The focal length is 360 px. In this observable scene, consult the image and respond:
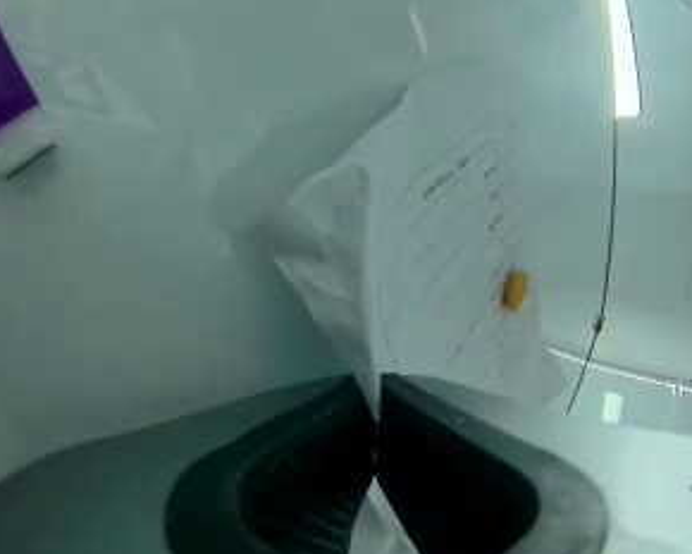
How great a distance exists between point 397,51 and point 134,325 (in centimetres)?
11.6

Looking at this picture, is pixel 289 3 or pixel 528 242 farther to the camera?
pixel 528 242

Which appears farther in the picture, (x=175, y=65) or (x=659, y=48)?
(x=659, y=48)

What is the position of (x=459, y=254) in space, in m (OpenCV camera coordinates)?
(0.055, -0.010, 0.171)

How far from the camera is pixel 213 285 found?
0.09 m

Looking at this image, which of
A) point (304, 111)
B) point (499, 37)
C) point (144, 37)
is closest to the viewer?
point (144, 37)

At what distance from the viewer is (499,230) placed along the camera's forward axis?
0.20 meters

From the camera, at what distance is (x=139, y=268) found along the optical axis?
76 millimetres

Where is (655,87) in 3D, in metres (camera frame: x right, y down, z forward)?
(1.431, -0.813, 1.177)

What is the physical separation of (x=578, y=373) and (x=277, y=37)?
0.93 m

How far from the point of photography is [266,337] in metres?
0.10

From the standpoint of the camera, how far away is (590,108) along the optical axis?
347 millimetres

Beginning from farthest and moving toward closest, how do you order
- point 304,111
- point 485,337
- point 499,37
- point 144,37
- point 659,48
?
1. point 659,48
2. point 485,337
3. point 499,37
4. point 304,111
5. point 144,37

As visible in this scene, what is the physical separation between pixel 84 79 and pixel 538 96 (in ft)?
0.85

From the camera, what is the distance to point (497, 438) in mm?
71

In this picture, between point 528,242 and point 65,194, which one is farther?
point 528,242

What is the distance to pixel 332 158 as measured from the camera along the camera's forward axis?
0.358ft

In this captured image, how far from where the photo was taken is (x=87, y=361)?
0.07 metres

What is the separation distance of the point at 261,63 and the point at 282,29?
1.2cm

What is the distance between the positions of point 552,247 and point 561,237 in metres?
0.04

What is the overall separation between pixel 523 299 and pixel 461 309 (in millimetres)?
86

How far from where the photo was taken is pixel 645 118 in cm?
131.2

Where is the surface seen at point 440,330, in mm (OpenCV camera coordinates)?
(45, 26, 172)
